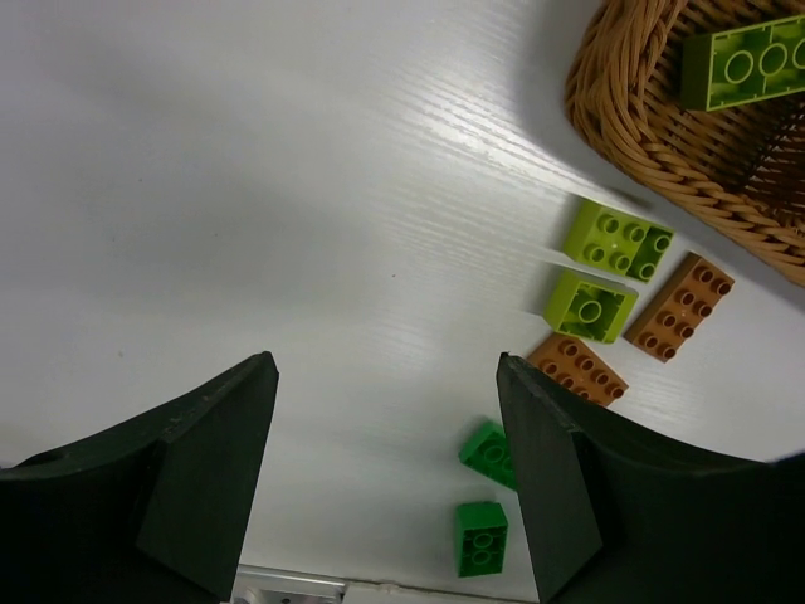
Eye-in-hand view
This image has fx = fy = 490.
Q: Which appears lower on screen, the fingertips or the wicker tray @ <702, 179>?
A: In the picture, the fingertips appear lower than the wicker tray @ <702, 179>.
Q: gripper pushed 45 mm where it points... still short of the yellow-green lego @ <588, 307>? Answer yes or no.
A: yes
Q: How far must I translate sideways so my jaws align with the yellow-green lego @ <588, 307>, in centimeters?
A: 11 cm to the right, more or less.
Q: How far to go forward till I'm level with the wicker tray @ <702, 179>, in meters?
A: The wicker tray @ <702, 179>: 0.09 m.
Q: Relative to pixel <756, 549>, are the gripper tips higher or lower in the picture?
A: In the picture, the gripper tips appear higher than pixel <756, 549>.
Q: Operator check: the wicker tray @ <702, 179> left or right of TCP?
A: The wicker tray @ <702, 179>? right.
